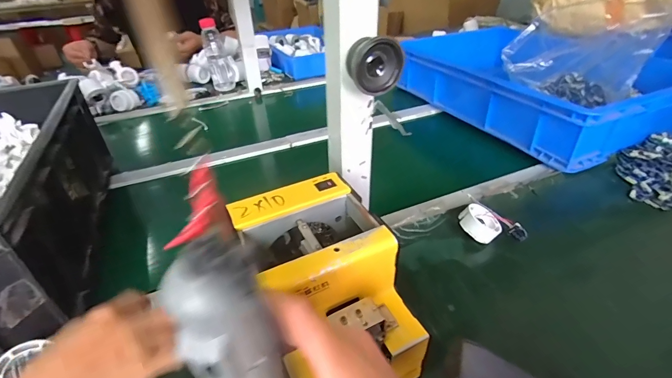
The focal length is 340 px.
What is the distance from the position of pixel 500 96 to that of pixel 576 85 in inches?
9.70

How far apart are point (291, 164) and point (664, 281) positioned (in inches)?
39.00

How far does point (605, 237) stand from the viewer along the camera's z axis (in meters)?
0.48

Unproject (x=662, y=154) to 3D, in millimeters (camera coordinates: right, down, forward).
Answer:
(592, -62, 623)

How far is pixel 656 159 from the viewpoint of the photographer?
24.33 inches

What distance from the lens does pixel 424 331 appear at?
11.81 inches

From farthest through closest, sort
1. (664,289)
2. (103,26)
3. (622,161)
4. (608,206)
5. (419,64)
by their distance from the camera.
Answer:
1. (103,26)
2. (419,64)
3. (622,161)
4. (608,206)
5. (664,289)

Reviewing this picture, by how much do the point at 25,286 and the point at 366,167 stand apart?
14.86 inches

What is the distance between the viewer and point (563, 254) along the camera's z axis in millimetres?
471

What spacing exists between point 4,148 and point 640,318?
98.5 centimetres

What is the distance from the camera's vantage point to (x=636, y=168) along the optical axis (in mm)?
614

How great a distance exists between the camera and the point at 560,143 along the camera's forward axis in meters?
0.61

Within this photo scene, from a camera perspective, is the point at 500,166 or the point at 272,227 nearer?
the point at 272,227

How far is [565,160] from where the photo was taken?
1.999 feet

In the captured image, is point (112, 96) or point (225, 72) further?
point (225, 72)

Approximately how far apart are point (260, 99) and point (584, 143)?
2.628 ft

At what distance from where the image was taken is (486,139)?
0.76 meters

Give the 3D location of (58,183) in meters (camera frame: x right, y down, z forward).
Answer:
(-0.362, -0.007, 0.449)

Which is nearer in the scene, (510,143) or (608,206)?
(608,206)

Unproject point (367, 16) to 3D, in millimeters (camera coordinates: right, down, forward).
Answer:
(30, -165, 329)

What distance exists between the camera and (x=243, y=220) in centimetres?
32.3

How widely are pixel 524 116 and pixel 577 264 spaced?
30.7cm

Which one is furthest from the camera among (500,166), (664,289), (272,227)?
(500,166)
